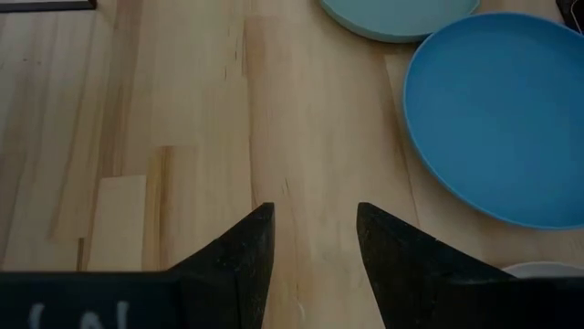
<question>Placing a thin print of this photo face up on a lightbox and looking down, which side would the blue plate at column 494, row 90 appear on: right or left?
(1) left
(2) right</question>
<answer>(2) right</answer>
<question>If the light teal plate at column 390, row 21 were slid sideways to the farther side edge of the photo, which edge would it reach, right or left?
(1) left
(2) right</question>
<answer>(1) left</answer>
